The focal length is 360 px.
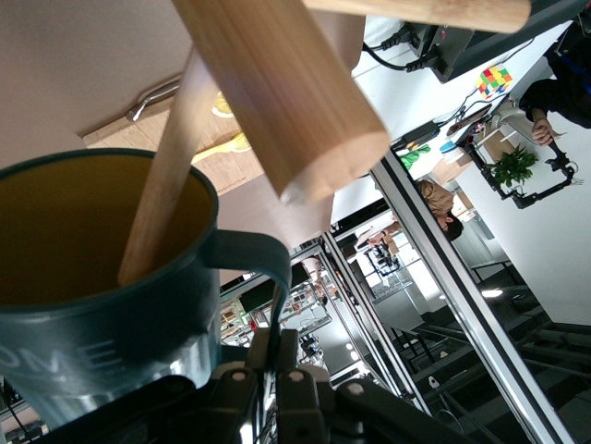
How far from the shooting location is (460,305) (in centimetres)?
52.0

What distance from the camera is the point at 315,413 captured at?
9.3 cm

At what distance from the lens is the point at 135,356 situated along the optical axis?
102mm

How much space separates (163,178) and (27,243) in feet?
0.270

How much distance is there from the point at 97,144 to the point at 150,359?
40.7cm

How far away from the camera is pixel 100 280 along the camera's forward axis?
0.167 metres

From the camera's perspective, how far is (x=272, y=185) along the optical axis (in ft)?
0.221

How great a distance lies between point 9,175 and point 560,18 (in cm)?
71.8

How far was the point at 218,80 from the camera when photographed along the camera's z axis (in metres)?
0.070

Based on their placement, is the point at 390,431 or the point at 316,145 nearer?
the point at 316,145

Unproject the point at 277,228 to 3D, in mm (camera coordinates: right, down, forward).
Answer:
(-74, 7, 1279)

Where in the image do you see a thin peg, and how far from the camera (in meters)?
(167, 177), 0.099 meters

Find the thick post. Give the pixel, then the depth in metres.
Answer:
(278, 92), 0.060 metres

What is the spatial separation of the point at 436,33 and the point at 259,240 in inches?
20.43

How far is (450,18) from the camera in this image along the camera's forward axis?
10.0 centimetres

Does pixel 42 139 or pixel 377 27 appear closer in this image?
pixel 42 139

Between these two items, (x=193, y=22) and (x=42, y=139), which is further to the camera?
(x=42, y=139)

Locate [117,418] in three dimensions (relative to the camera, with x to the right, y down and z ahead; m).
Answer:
(-0.048, 0.052, 0.095)

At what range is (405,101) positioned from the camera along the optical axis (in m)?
0.855
